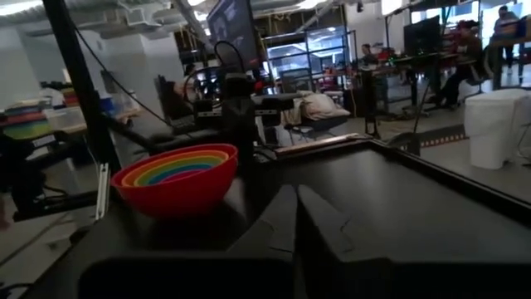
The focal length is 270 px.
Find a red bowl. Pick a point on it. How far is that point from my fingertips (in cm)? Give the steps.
Where the fingertips would meet: pixel (293, 197), depth ≈ 10.9 cm
Red bowl: pixel (185, 196), depth ≈ 46.1 cm
Forward = object depth - fingertip depth = 46.1 - 10.9 = 35.2 cm
Right of the fingertips ≈ -15.0 cm
Down from the fingertips ≈ 5.9 cm
Straight-line distance = sqrt(forward^2 + right^2 + down^2) = sqrt(35.2^2 + (-15.0)^2 + 5.9^2) = 38.7 cm
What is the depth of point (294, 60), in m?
5.032
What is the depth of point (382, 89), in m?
3.964
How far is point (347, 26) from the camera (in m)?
5.030
